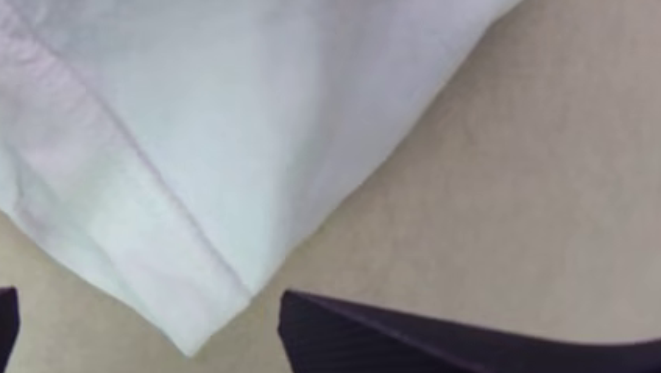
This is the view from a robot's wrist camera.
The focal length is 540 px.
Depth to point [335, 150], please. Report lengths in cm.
Approximately 14.5 cm.
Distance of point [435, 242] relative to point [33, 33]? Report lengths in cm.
My estimate is 12.9 cm.
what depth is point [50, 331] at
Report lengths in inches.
It's 4.9 in away.
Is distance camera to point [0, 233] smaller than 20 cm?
yes
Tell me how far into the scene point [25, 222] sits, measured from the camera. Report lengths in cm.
The camera is 11.5 cm from point [25, 222].
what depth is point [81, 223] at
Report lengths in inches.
Point [81, 223] sits about 4.8 in away.
